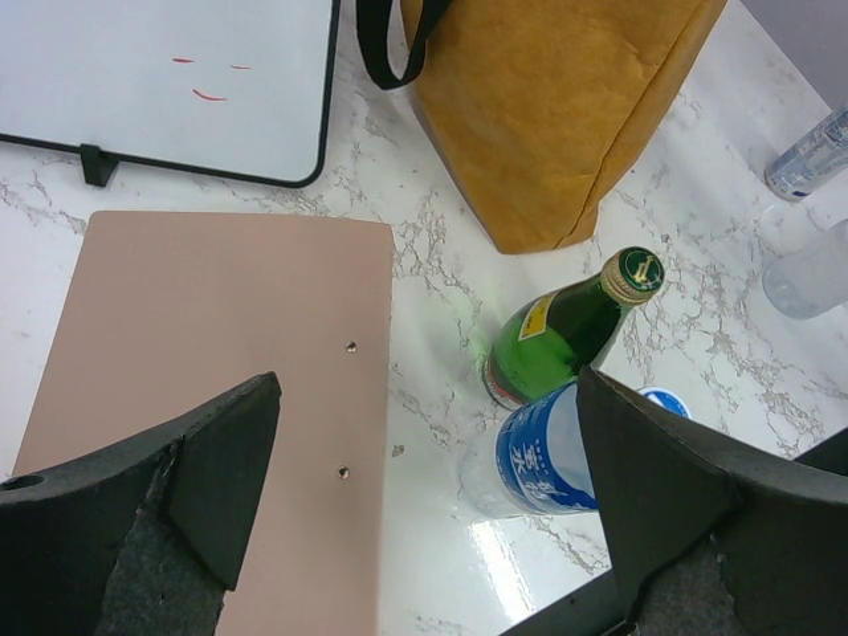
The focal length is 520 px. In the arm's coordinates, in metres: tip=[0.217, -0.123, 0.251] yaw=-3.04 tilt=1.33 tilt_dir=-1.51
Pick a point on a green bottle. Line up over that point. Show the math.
Green bottle: pixel (563, 331)
Going straight down, the gripper lands at: (367, 487)
Offset right in the image ≈ 0.102 m
Offset up in the image ≈ 0.076 m
Image right, in the arm's axes = (cos(yaw), sin(yaw)) = (cos(-3.04), sin(-3.04)) = (-0.995, -0.101)
Image up, in the arm's axes = (-sin(yaw), cos(yaw)) = (0.101, -0.995)
Move = offset right · image right + offset up · image up = 0.102 · (-0.995, -0.101) + 0.076 · (0.101, -0.995) = (-0.094, -0.086) m
New position = tip + move = (0.217, -0.123) + (-0.094, -0.086) = (0.123, -0.209) m
Distance to move = √((-0.094)² + (-0.086)²) = 0.127 m
Already lined up (within 0.02 m)? 0.127 ≥ 0.02, so no
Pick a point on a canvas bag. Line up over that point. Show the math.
Canvas bag: pixel (543, 96)
Going straight down, the gripper lands at: (367, 487)
Offset right in the image ≈ 0.094 m
Offset up in the image ≈ 0.236 m
Image right, in the arm's axes = (cos(yaw), sin(yaw)) = (cos(-3.04), sin(-3.04)) = (-0.995, -0.101)
Image up, in the arm's axes = (-sin(yaw), cos(yaw)) = (0.101, -0.995)
Move = offset right · image right + offset up · image up = 0.094 · (-0.995, -0.101) + 0.236 · (0.101, -0.995) = (-0.070, -0.244) m
New position = tip + move = (0.217, -0.123) + (-0.070, -0.244) = (0.147, -0.367) m
Distance to move = √((-0.070)² + (-0.244)²) = 0.254 m
Already lined up (within 0.02 m)? 0.254 ≥ 0.02, so no
